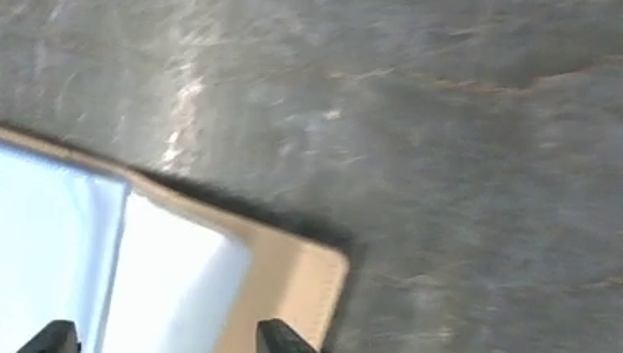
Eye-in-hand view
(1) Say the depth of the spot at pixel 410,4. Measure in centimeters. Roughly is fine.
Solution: 21
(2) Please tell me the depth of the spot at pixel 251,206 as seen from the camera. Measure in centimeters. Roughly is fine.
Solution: 23
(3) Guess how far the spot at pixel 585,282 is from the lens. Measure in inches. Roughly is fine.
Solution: 8
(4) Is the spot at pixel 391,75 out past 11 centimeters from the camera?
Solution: yes
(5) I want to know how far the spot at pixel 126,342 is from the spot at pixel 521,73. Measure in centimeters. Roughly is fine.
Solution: 15
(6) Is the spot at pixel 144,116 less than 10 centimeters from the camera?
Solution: no
